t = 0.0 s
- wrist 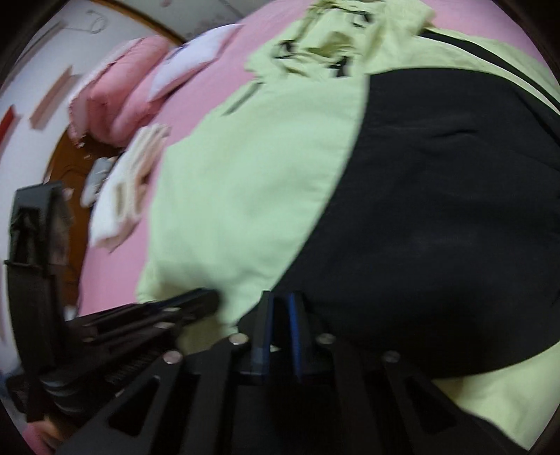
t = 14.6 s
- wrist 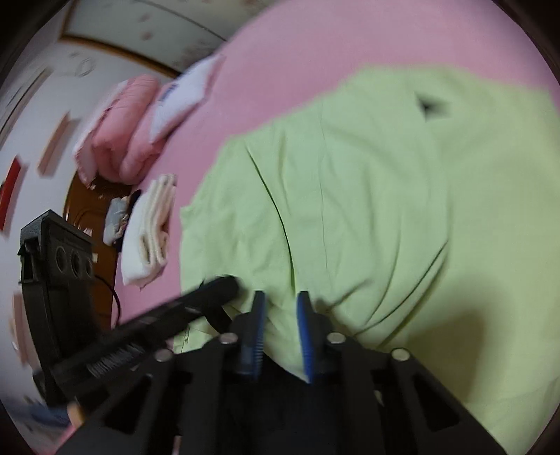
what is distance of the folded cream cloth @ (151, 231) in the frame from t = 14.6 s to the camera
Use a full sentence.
The distance from the camera to the folded cream cloth @ (151, 231) in the frame from t = 14.6 s is 46.9 centimeters.
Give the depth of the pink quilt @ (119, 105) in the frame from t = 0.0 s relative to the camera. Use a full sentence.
The depth of the pink quilt @ (119, 105) in the frame from t = 0.0 s is 66.5 centimeters.
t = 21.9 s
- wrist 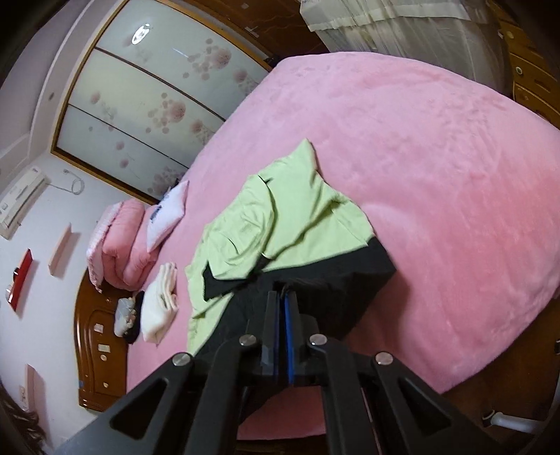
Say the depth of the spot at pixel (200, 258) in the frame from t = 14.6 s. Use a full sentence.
The spot at pixel (200, 258) in the frame from t = 14.6 s lies at roughly 30.9 centimeters from the camera.
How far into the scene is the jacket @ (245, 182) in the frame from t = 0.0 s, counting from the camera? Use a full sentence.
The z-distance from the camera to the jacket @ (245, 182) in the frame from t = 0.0 s is 15.8 centimeters.
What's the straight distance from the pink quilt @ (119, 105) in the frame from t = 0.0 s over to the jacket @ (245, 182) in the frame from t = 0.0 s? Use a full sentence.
From the pink quilt @ (119, 105) in the frame from t = 0.0 s to the jacket @ (245, 182) in the frame from t = 0.0 s it is 109.8 centimeters.
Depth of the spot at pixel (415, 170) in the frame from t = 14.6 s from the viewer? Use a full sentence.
Measured from the camera, the spot at pixel (415, 170) in the frame from t = 14.6 s is 12.5 centimeters away.
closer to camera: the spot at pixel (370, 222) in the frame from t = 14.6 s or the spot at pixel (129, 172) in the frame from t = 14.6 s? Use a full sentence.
Of the spot at pixel (370, 222) in the frame from t = 14.6 s and the spot at pixel (129, 172) in the frame from t = 14.6 s, the lower depth value goes to the spot at pixel (370, 222) in the frame from t = 14.6 s.
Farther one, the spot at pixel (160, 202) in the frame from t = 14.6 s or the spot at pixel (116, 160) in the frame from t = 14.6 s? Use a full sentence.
Given the spot at pixel (160, 202) in the frame from t = 14.6 s and the spot at pixel (116, 160) in the frame from t = 14.6 s, the farther one from the lens is the spot at pixel (116, 160) in the frame from t = 14.6 s.
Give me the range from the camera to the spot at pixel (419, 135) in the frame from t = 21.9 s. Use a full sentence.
As far as I can tell, the spot at pixel (419, 135) in the frame from t = 21.9 s is 26.6 centimeters from the camera.
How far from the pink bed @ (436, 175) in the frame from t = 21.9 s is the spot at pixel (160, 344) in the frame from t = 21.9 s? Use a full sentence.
The pink bed @ (436, 175) in the frame from t = 21.9 s lies at a distance from the spot at pixel (160, 344) in the frame from t = 21.9 s of about 100.9 centimeters.
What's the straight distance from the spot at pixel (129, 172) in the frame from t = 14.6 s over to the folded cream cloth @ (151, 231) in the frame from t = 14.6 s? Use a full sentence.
The straight-line distance between the spot at pixel (129, 172) in the frame from t = 14.6 s and the folded cream cloth @ (151, 231) in the frame from t = 14.6 s is 82.5 centimeters.
